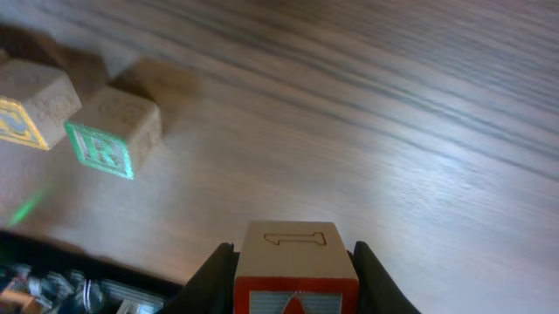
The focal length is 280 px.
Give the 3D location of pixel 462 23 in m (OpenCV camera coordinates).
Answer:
(0.065, -0.047, 0.099)

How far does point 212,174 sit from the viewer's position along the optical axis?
0.18 m

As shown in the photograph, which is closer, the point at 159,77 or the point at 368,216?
the point at 159,77

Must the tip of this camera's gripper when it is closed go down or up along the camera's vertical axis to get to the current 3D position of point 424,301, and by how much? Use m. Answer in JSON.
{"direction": "down", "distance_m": 0.096}

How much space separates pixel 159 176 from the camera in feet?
0.65

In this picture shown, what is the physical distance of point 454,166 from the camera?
0.14m

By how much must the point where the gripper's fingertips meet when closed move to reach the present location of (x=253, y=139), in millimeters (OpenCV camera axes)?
(-13, -44, 60)

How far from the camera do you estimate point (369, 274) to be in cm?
6.8

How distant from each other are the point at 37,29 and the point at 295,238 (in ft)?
0.51

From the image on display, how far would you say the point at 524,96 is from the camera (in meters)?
0.11

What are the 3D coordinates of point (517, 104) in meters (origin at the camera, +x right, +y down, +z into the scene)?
(0.097, -0.021, 0.114)

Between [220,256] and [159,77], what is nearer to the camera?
[220,256]

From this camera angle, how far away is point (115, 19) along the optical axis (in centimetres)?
12.2

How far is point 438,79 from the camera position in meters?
0.11

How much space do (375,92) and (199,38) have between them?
0.257 feet

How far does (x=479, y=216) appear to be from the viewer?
0.528 feet

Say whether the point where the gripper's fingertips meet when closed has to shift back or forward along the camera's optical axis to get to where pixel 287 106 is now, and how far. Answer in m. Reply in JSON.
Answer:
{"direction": "forward", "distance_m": 0.040}

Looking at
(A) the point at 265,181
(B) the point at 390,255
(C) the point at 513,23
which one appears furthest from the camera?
(B) the point at 390,255

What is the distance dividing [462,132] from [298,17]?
0.287 ft

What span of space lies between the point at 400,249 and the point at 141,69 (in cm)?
19.8

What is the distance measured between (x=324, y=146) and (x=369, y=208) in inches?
2.26

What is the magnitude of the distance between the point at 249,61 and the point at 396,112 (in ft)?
0.23

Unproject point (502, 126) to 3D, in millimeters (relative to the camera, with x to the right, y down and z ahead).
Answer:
(97, -13, 120)

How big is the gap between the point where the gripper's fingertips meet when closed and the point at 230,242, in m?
0.16

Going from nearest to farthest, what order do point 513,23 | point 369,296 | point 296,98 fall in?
point 369,296 < point 513,23 < point 296,98

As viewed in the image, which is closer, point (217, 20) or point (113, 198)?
point (217, 20)

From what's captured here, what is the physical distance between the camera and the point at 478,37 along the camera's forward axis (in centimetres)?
10.1
